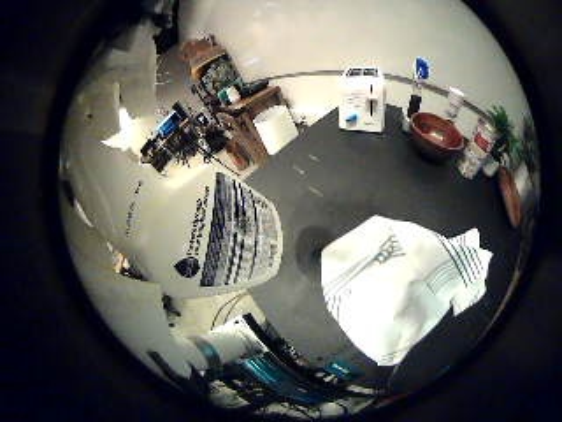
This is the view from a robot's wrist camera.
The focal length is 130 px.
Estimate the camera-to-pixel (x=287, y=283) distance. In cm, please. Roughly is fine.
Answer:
The camera is 23 centimeters from pixel (x=287, y=283).
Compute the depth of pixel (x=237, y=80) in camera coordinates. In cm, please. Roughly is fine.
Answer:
Maybe 110 centimeters.
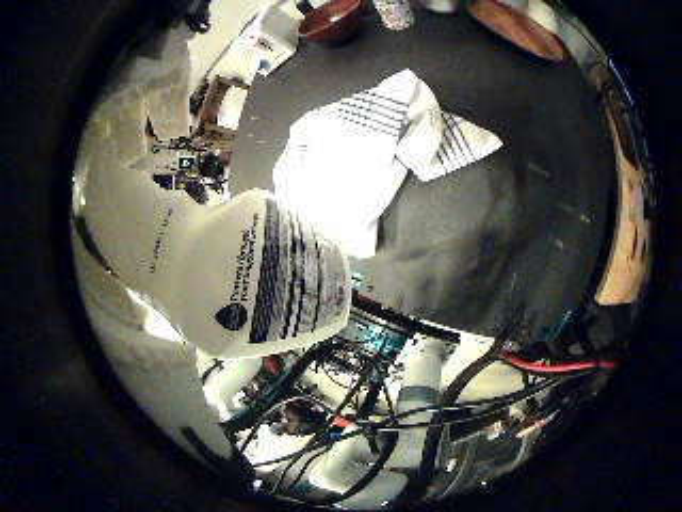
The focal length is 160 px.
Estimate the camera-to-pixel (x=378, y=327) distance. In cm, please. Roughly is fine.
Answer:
The camera is 39 centimeters from pixel (x=378, y=327).
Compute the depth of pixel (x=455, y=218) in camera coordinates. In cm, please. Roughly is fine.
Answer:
Maybe 23 centimeters.
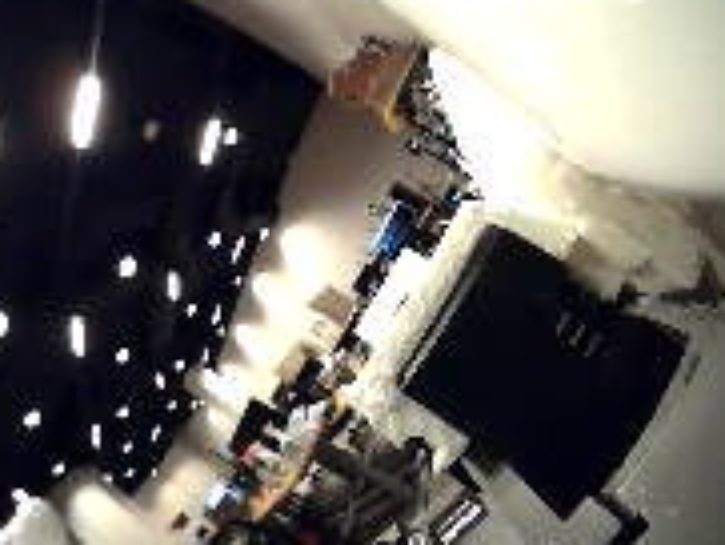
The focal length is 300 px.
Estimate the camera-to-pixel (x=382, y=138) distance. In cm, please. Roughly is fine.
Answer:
The camera is 553 centimeters from pixel (x=382, y=138).
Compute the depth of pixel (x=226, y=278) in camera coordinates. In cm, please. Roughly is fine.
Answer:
Maybe 608 centimeters.
